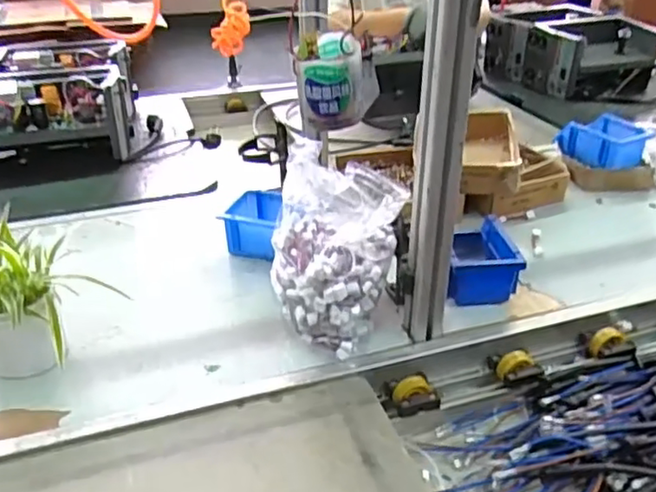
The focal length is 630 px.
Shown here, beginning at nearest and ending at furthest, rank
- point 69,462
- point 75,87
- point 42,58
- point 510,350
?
point 69,462 → point 510,350 → point 75,87 → point 42,58

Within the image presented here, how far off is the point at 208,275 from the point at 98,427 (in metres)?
0.304

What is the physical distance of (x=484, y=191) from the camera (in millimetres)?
1039

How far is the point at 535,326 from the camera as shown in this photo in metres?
0.842

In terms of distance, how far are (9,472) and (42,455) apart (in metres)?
0.033

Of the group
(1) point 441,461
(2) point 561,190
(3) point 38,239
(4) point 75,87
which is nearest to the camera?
(1) point 441,461

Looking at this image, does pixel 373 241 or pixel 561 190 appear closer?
pixel 373 241

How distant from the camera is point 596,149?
1.183m

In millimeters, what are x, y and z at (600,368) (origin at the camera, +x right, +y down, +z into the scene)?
(362, 163, 837)

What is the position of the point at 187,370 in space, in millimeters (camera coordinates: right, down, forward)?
(-171, 151, 767)

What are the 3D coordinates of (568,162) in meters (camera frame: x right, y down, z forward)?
(0.442, -0.154, 1.161)

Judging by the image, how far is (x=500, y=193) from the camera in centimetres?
103.7

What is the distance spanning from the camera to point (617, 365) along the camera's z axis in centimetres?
82.7

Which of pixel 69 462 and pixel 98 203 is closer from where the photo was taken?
pixel 69 462

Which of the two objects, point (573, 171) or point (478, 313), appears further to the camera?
point (573, 171)

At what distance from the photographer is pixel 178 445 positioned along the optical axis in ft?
2.198

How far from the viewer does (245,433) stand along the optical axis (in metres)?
0.684

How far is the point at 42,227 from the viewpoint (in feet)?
3.346

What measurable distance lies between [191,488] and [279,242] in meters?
0.308

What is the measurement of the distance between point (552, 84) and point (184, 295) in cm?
116.1

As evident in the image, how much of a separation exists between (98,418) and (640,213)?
969mm

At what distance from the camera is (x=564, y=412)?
2.463 feet

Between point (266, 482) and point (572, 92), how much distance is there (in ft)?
4.316
